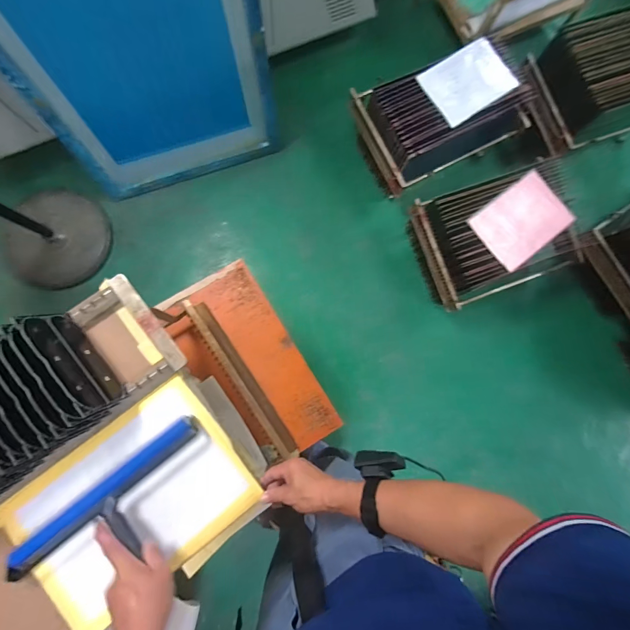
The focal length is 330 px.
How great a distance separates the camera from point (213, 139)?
4.136ft

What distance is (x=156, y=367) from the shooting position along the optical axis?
0.526 metres

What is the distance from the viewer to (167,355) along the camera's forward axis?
51.9 cm

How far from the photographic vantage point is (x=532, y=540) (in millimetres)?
251

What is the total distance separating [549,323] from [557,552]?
1410 mm

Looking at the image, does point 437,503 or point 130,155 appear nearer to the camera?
point 437,503

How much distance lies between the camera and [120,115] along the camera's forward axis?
3.546ft

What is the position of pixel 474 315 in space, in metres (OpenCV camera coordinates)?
(0.659, 0.003, 1.357)

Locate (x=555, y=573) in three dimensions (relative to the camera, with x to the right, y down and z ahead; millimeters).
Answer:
(162, 174, 222)

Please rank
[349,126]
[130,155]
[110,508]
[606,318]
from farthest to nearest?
[349,126] → [606,318] → [130,155] → [110,508]

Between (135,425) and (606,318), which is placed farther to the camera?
(606,318)

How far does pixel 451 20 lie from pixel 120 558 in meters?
2.089

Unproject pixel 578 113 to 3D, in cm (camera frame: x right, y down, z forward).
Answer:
(92.3, -70.6, 115.1)

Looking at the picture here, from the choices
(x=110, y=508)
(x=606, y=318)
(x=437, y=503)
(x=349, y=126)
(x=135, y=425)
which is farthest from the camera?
(x=349, y=126)

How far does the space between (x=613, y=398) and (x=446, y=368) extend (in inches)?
28.40

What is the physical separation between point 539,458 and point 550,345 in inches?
19.90

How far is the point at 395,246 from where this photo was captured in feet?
4.520

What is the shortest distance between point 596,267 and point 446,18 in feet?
4.200

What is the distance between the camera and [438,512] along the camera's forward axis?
1.213 feet

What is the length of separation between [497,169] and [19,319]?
1.647 m

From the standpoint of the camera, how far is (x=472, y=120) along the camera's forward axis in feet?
3.723

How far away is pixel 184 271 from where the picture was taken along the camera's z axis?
1485 mm

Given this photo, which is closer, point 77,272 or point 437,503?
point 437,503
